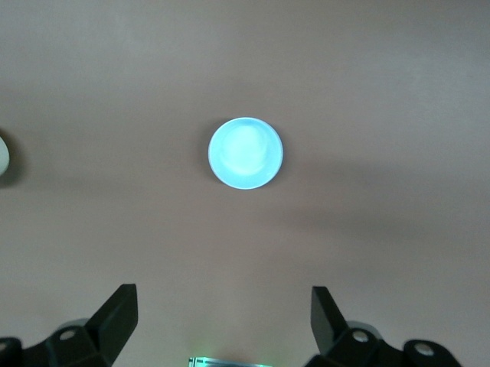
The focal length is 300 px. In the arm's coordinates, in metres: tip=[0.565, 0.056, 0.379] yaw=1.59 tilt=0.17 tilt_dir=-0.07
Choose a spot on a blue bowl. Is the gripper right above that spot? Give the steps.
Blue bowl: at (246, 145)
Where the gripper would land: (241, 158)
Gap right in the picture ~ 0.008 m
Gap up in the picture ~ 0.022 m
Picture right, in the arm's axes = (cos(yaw), sin(yaw)) = (cos(1.59), sin(1.59)) = (-0.019, 1.000)
Picture up, in the arm's axes = (-sin(yaw), cos(yaw)) = (-1.000, -0.019)
Move = gap right * picture right + gap up * picture up = 0.008 * (-0.019, 1.000) + 0.022 * (-1.000, -0.019) = (-0.022, 0.008) m
Goal = tip + move = (0.565, 0.056) + (-0.022, 0.008) = (0.543, 0.064) m
Length of the move = sqrt((-0.022)**2 + 0.008**2) = 0.023 m
Lined up (within 0.02 m)? 0.023 >= 0.02, so no
